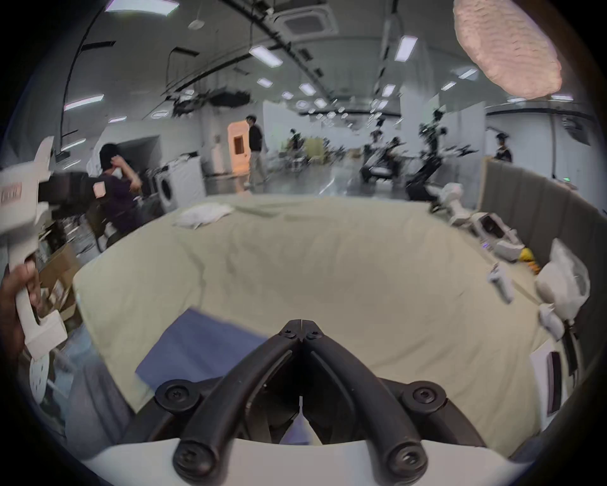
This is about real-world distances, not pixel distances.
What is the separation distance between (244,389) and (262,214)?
0.740 meters

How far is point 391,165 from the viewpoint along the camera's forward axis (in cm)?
388.2

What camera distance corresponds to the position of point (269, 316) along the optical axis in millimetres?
298

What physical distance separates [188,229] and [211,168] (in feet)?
24.068

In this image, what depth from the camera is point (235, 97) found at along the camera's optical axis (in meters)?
4.911

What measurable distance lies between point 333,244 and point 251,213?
0.444m

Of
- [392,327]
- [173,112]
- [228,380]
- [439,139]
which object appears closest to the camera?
[228,380]

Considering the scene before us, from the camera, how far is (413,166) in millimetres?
3661

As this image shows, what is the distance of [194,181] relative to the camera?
230.6 centimetres

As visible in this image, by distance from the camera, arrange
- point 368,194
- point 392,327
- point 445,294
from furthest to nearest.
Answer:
point 368,194 → point 445,294 → point 392,327

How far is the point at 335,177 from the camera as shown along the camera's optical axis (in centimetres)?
432.6

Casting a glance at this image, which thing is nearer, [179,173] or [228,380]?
[228,380]

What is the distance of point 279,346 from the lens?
76mm

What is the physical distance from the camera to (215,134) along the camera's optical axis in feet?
19.459

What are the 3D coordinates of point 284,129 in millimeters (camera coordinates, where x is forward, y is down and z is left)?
(6075, -4410, 755)

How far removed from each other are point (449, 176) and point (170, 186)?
16.030 feet

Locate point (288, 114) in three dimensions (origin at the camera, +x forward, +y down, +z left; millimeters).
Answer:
(5795, -5014, 605)

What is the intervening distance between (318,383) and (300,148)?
7.172m

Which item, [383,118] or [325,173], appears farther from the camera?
[325,173]

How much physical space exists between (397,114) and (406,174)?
357.7 cm

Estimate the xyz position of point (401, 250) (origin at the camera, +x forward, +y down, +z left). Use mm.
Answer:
(465, 22, -279)

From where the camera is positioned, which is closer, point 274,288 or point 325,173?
point 274,288

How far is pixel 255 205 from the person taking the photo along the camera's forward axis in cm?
90.4
